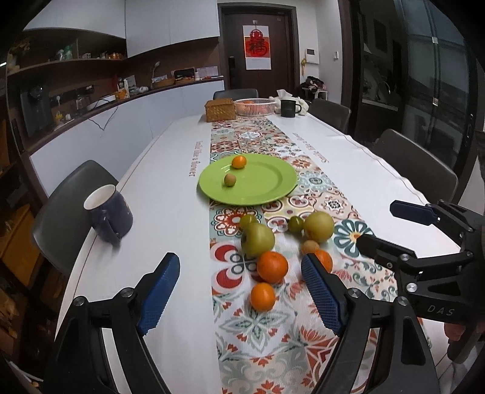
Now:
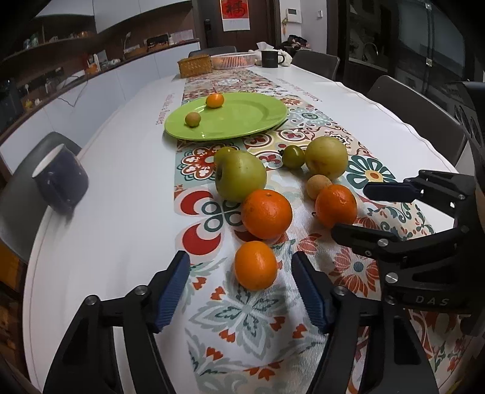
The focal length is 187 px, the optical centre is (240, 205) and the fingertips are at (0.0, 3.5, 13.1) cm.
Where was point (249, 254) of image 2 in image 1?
[259, 290]
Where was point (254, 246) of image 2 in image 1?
[263, 285]
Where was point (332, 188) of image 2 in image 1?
[317, 252]
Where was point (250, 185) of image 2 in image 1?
[263, 248]
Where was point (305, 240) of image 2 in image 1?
[295, 283]
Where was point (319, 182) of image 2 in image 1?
[309, 246]
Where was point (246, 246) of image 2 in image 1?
[258, 285]
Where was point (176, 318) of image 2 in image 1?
[209, 325]
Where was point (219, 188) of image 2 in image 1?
[243, 247]
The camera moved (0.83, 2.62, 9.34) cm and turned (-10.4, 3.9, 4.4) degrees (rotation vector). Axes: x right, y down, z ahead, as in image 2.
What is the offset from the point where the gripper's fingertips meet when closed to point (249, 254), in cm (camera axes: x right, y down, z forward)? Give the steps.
In image 1: (259, 290)
Lens distortion: small
Without the rotation = (259, 290) rotated by (10.4, -3.9, -4.4) degrees = (250, 250)
Disparity in y = 250 − 254 = -4 px, too small to triangulate
Depth ≈ 11.9 cm
Right of the camera = (x − centre x) × depth ÷ focal length = (249 − 240) × 11.9 ÷ 187 = 0.6 cm
Down from the camera = (y − centre y) × depth ÷ focal length = (254 − 205) × 11.9 ÷ 187 = 3.1 cm
From the fingertips = (right, down, depth) − fingertips = (0.6, 3.1, 11.9) − (0.0, 3.5, 13.1) = (0.6, -0.4, -1.2) cm
Is that point where the fingertips would close? yes
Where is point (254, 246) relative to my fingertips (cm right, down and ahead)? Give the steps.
In image 1: (263, 285)
Lens distortion: small
Without the rotation = (263, 285) rotated by (10.4, -3.9, -4.4) degrees = (254, 246)
Disparity in x = 254 − 254 = 0 px, too small to triangulate
Depth ≈ 12.3 cm
Right of the camera = (x − centre x) × depth ÷ focal length = (254 − 240) × 12.3 ÷ 187 = 0.9 cm
Down from the camera = (y − centre y) × depth ÷ focal length = (246 − 205) × 12.3 ÷ 187 = 2.7 cm
From the fingertips = (right, down, depth) − fingertips = (0.9, 2.7, 12.3) − (0.0, 3.5, 13.1) = (0.9, -0.8, -0.8) cm
Is that point where the fingertips would close? yes
